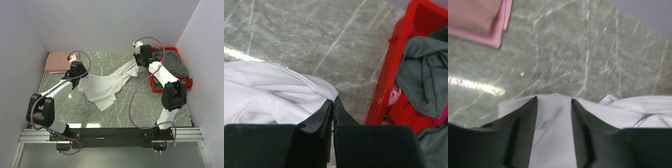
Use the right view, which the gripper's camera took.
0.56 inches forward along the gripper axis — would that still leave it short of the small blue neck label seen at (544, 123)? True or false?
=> True.
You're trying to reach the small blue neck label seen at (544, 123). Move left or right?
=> left
